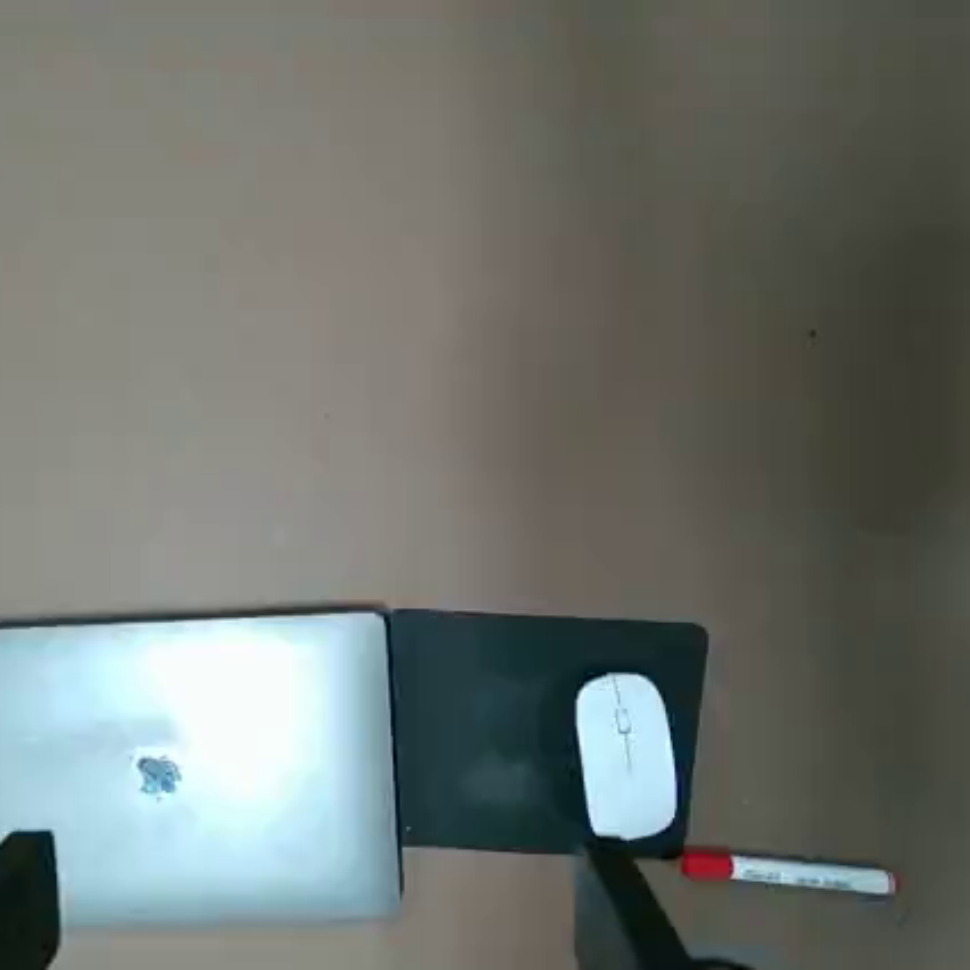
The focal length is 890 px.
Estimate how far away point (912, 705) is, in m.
0.570
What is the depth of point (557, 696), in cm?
57.2
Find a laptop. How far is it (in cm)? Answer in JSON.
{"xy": [201, 762], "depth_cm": 57.7}
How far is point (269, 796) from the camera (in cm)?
58.0
